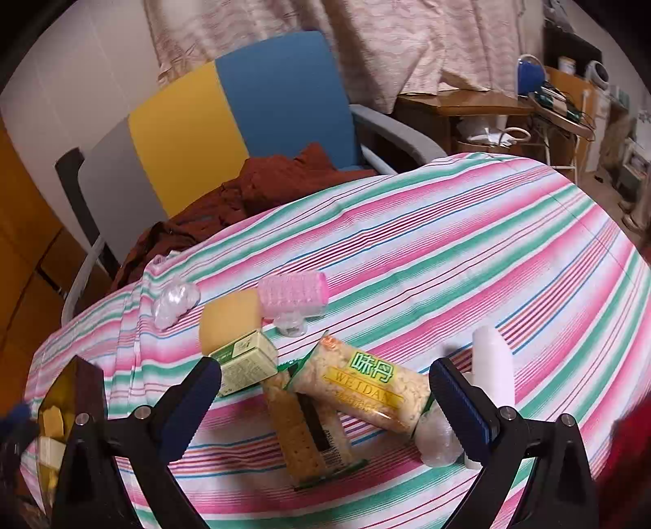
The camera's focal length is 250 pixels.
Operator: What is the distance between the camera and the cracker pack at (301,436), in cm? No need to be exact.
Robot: 16
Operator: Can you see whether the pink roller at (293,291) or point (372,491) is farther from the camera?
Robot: pink roller at (293,291)
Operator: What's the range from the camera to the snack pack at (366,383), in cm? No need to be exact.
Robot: 17
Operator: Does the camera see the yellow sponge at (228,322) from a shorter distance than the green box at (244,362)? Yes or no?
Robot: no
